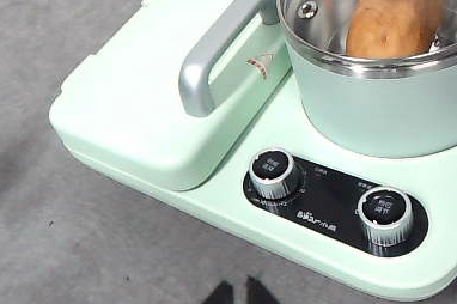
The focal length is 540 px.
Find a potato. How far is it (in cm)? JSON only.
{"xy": [396, 20], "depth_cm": 35.2}
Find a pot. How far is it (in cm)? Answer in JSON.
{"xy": [412, 105], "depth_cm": 33.6}
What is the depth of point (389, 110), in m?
0.342
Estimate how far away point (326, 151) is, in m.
0.401
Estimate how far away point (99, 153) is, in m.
0.441
